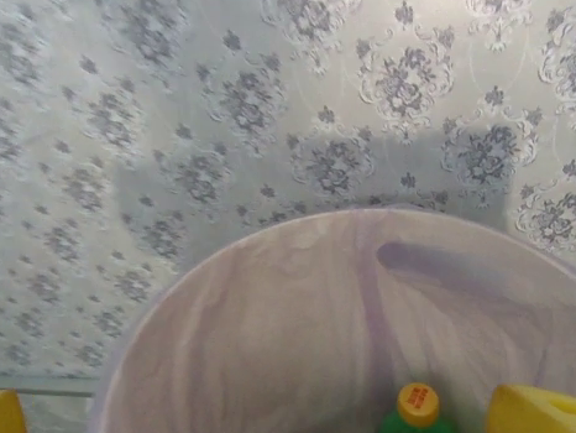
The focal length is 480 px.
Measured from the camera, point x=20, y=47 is 359 mm away.
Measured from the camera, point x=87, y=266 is 505 mm away.
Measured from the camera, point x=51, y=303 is 556 mm away.
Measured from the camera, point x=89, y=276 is 515 mm away.
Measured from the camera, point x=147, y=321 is 285 mm away.
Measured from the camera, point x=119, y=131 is 396 mm away.
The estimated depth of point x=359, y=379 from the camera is 428 mm.
